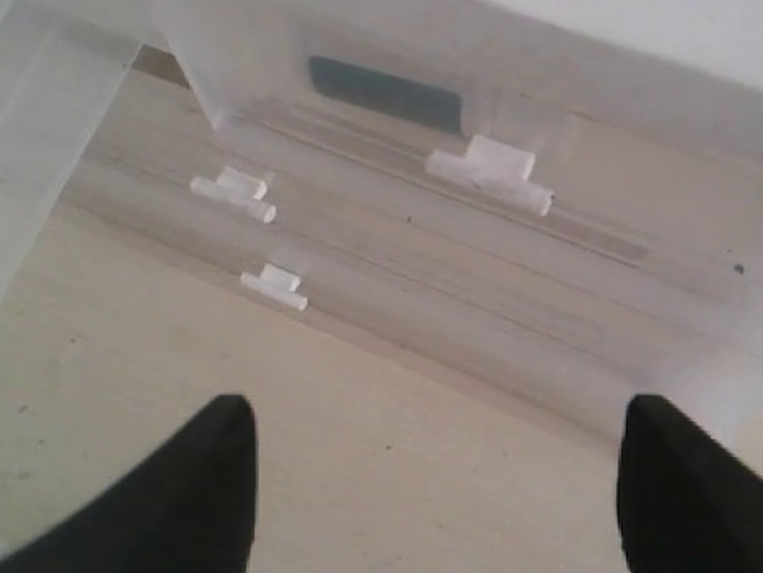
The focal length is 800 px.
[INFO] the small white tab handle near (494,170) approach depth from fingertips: 7.5 cm.
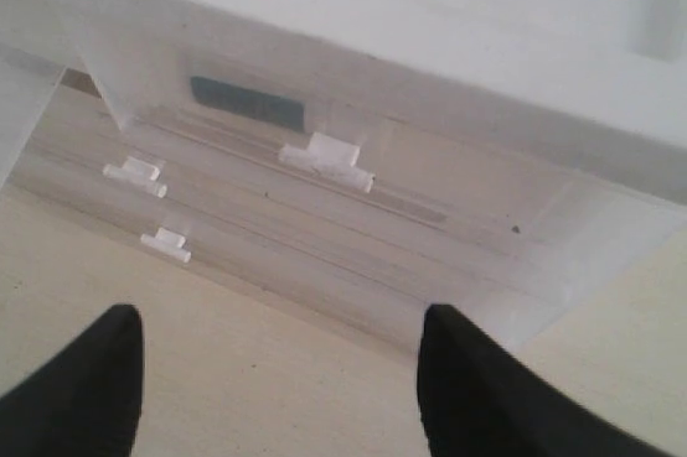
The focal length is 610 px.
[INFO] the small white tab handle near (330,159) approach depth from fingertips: 7.4 cm.
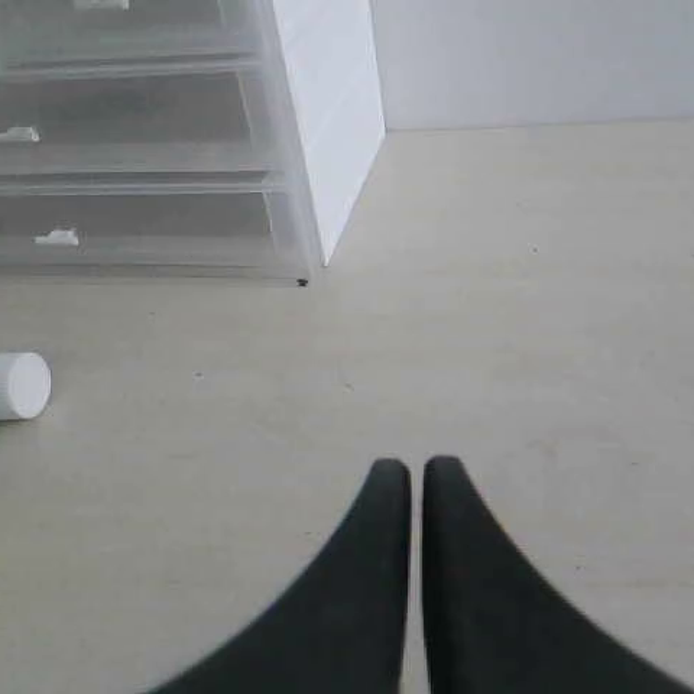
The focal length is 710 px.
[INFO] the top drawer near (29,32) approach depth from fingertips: 34.4 cm.
